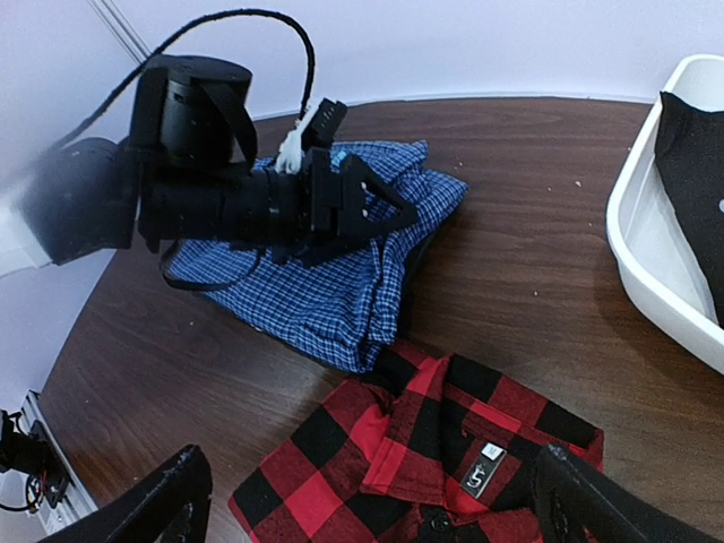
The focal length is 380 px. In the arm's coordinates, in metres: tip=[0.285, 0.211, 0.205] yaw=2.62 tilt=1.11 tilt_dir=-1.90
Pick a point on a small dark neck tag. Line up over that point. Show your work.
Small dark neck tag: at (481, 470)
Where the gripper would land: (469, 496)
Gap right in the image ≈ 0.010 m
Gap up in the image ≈ 0.017 m
Image right, in the arm's axes = (cos(yaw), sin(yaw)) = (cos(2.62), sin(2.62)) = (-0.867, 0.498)
Image up, in the arm's axes = (-sin(yaw), cos(yaw)) = (-0.498, -0.867)
Move = gap right · image right + gap up · image up = 0.010 · (-0.867, 0.498) + 0.017 · (-0.498, -0.867) = (-0.017, -0.010) m
Goal = tip + move = (0.285, 0.211) + (-0.017, -0.010) = (0.268, 0.201) m
Distance to move = √((-0.017)² + (-0.010)²) = 0.01972 m
Lined up to begin with (within 0.02 m)? 0.01972 < 0.02, so yes
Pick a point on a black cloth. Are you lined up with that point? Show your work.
Black cloth: at (692, 170)
Where the gripper would land: (469, 496)
Gap right in the image ≈ 0.254 m
Gap up in the image ≈ 0.206 m
Image right, in the arm's axes = (cos(yaw), sin(yaw)) = (cos(2.62), sin(2.62)) = (-0.867, 0.498)
Image up, in the arm's axes = (-sin(yaw), cos(yaw)) = (-0.498, -0.867)
Move = gap right · image right + gap up · image up = 0.254 · (-0.867, 0.498) + 0.206 · (-0.498, -0.867) = (-0.323, -0.052) m
Goal = tip + move = (0.285, 0.211) + (-0.323, -0.052) = (-0.038, 0.159) m
Distance to move = √((-0.323)² + (-0.052)²) = 0.327 m
Lined up (within 0.02 m)? 0.327 ≥ 0.02, so no
